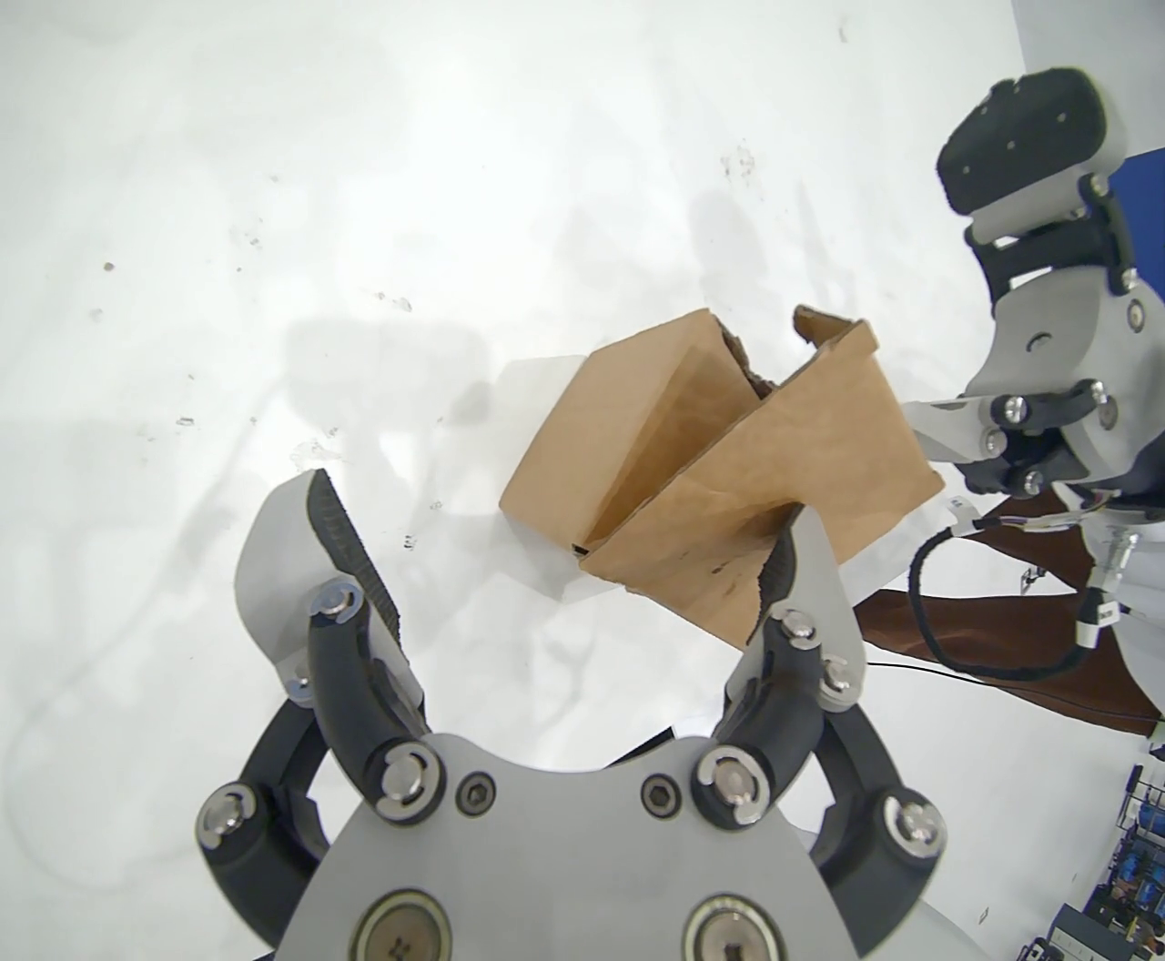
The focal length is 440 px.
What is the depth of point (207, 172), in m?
0.13
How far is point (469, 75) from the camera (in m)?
0.16
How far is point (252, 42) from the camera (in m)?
0.13
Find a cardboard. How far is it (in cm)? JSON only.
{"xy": [677, 515], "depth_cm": 10.9}
